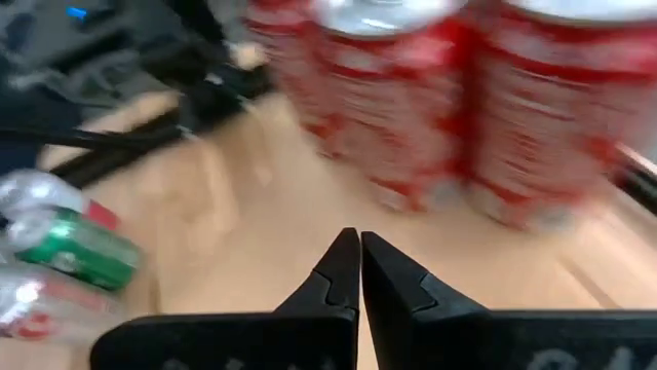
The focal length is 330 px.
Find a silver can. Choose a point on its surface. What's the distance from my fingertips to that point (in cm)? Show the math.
Where the fingertips would meet: pixel (367, 241), depth: about 10.9 cm
Silver can: pixel (55, 309), depth: about 31.9 cm
Forward = object depth - fingertip depth = 31.9 - 10.9 = 21.0 cm
Right of the fingertips: about -28.2 cm
Down from the fingertips: about 10.3 cm
Straight-line distance = sqrt(forward^2 + right^2 + down^2) = sqrt(21.0^2 + (-28.2)^2 + 10.3^2) = 36.6 cm
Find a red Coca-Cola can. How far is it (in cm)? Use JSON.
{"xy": [393, 40], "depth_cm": 11.7}
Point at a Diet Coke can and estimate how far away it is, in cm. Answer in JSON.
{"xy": [569, 63], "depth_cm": 9.7}
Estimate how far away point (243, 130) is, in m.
0.529
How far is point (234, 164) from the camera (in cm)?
49.0
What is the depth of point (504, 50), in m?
0.111
